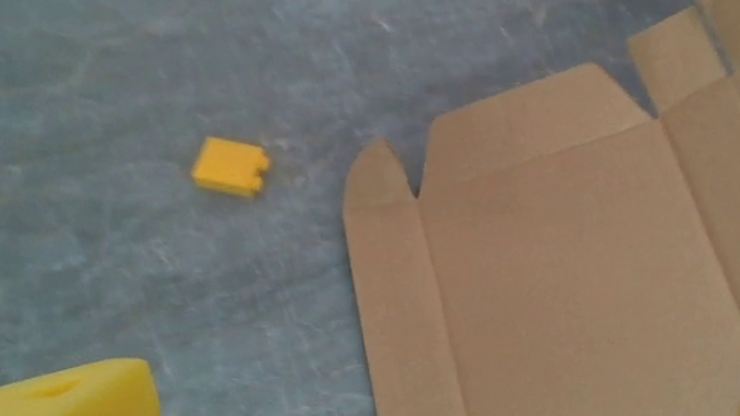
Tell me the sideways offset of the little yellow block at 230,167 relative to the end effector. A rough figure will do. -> Left by 6 in
